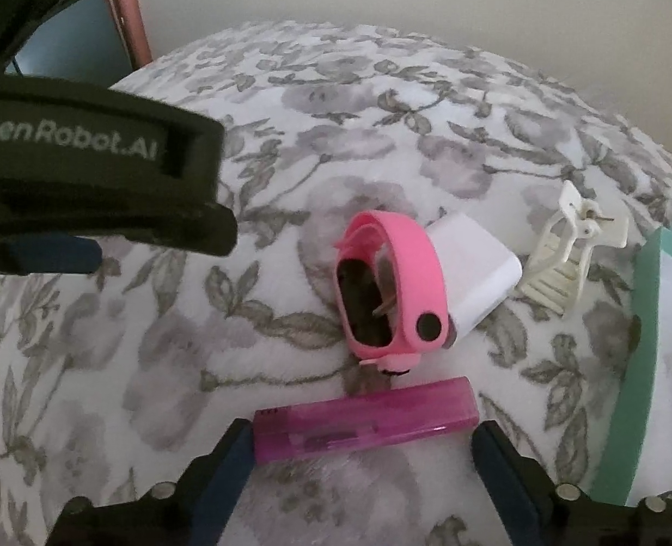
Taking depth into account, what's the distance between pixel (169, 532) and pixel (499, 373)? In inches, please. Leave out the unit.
5.0
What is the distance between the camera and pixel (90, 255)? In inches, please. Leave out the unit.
5.8
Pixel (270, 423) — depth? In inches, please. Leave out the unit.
4.2
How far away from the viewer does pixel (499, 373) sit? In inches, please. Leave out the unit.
4.7
